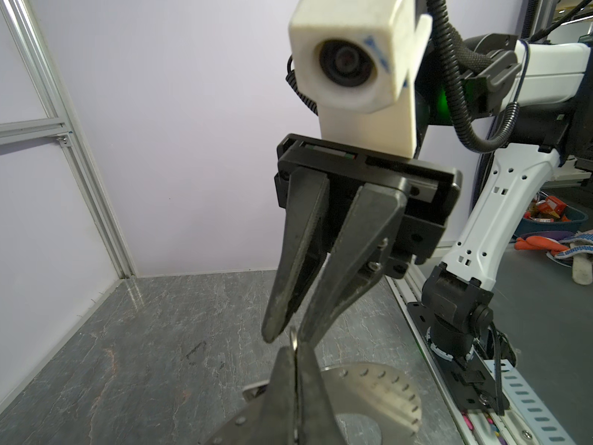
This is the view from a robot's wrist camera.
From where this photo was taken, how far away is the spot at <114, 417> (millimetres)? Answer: 388 millimetres
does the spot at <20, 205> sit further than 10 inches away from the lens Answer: yes
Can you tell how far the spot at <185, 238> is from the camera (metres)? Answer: 0.711 metres
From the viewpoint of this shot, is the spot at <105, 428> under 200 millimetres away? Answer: no
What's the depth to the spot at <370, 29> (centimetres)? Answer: 6.5 centimetres
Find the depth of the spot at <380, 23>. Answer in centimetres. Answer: 6.3 centimetres
